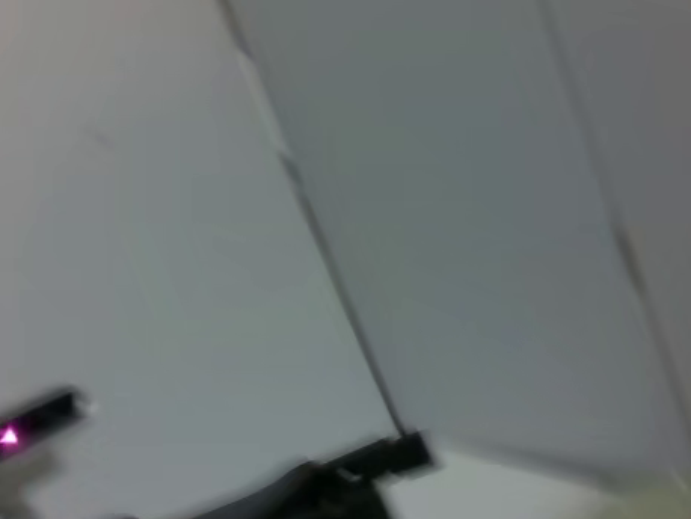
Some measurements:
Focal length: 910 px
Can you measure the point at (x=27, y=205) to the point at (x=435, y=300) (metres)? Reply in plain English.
The 3D distance between the point at (x=27, y=205) and the point at (x=435, y=300) comes to 0.38 metres.
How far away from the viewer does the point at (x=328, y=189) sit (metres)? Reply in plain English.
From the viewpoint of this photo, the point at (x=328, y=189) is 0.93 metres away.
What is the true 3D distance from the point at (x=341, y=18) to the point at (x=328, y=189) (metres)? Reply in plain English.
In the real scene, the point at (x=341, y=18) and the point at (x=328, y=189) are separated by 0.19 metres, point to point.
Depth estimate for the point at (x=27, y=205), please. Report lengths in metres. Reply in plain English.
Along the camera's viewing axis, the point at (x=27, y=205) is 0.83 metres out.
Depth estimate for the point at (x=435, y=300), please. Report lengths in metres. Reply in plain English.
The point at (x=435, y=300) appears at a camera distance of 0.84 metres.
